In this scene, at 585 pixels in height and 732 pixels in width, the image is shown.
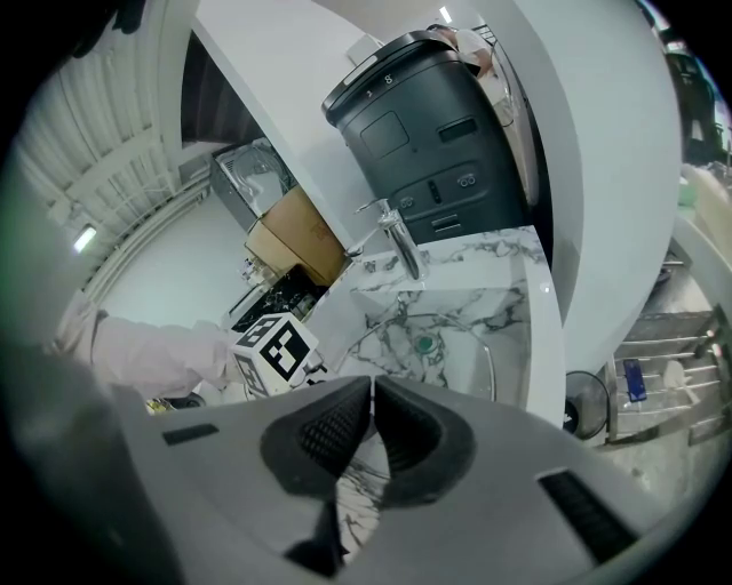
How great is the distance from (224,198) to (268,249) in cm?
117.3

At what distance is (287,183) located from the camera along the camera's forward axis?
1344 mm

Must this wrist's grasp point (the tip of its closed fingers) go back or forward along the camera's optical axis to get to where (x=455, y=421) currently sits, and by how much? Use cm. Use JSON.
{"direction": "back", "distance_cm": 5.4}

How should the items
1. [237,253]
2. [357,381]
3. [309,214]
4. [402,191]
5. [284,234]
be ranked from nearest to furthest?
[357,381] < [402,191] < [284,234] < [309,214] < [237,253]

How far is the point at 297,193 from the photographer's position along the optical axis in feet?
2.36

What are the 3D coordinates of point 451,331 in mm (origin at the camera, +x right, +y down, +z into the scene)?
(174, 94, 364)

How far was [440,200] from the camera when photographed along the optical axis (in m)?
0.55

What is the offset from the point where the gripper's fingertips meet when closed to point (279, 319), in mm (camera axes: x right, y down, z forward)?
(-101, -20, 76)

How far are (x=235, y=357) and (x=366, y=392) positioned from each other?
17.4 centimetres

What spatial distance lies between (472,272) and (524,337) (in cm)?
15.6

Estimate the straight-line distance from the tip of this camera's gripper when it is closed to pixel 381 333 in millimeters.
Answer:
378

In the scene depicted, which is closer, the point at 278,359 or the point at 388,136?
the point at 278,359

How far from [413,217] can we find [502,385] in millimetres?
623

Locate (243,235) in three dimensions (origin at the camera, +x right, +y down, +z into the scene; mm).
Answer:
(-2144, -894, 2373)

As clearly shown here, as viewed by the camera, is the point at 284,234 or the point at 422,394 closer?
the point at 422,394

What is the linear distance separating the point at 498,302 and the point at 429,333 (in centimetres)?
18.2

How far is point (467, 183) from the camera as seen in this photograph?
1.540 ft

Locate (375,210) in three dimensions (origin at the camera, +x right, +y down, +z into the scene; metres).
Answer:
(0.012, -0.443, 0.910)

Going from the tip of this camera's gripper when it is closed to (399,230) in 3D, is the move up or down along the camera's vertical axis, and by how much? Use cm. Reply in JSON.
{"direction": "up", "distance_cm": 15.9}

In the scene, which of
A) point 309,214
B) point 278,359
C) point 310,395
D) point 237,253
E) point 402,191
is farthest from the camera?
point 237,253

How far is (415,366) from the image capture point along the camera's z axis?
34.6cm

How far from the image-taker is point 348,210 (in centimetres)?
78.8

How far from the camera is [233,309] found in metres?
1.10

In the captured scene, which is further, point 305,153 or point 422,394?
point 305,153

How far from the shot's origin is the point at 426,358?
34.9 centimetres

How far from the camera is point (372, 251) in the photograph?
35.71 inches

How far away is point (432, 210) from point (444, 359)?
51.9cm
